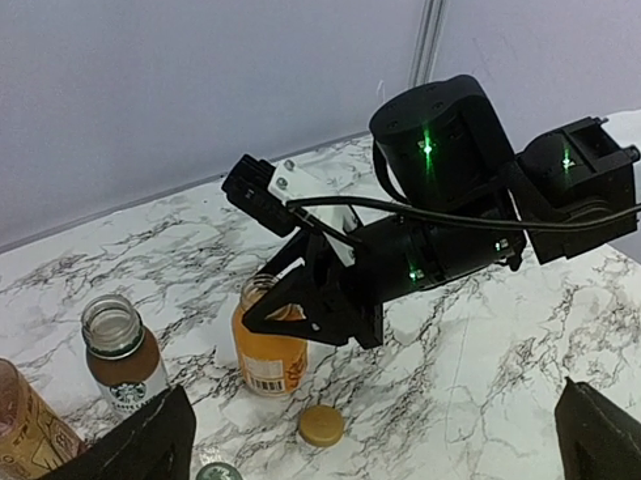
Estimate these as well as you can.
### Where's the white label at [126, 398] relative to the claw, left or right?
left

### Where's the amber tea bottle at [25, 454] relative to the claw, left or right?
left

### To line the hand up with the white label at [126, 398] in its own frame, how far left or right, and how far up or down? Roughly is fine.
16 cm left and 14 cm down

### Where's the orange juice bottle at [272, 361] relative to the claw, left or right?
left

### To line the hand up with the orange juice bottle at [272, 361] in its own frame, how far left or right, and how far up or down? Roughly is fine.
8 cm left and 18 cm down

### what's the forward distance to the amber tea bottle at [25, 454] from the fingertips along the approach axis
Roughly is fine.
3 cm

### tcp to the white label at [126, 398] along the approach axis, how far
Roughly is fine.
9 cm

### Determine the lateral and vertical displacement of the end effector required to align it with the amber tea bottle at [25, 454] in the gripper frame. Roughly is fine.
22 cm left and 14 cm down

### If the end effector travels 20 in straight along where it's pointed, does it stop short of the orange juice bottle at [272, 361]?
no

